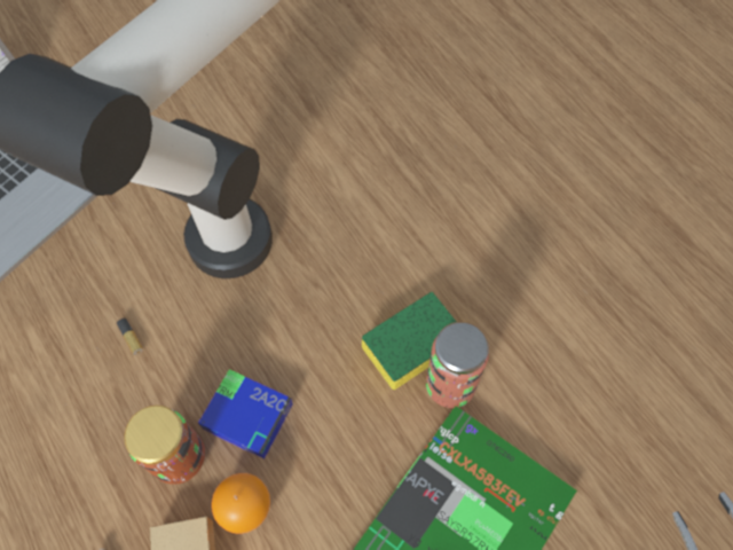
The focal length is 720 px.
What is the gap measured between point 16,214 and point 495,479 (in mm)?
726

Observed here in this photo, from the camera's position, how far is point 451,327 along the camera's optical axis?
785 millimetres

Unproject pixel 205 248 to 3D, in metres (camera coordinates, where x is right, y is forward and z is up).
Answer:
(-0.210, 0.945, 0.035)

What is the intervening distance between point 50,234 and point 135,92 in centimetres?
47.1

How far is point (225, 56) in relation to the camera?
114.0 cm

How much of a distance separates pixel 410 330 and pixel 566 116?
17.10 inches

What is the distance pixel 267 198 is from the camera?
101.9 centimetres

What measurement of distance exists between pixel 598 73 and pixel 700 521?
0.659 metres

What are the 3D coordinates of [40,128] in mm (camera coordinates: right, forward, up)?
(-250, 554, 112)

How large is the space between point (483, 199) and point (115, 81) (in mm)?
568

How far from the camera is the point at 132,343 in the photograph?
908mm

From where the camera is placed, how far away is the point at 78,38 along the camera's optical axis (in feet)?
3.808

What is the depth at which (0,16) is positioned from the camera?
1184 mm

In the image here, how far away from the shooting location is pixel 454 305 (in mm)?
942

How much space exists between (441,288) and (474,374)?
0.645ft

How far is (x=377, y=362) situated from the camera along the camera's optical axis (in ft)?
2.898

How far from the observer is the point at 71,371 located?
2.974 feet

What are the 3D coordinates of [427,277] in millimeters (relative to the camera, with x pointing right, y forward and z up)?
(81, 961, -4)
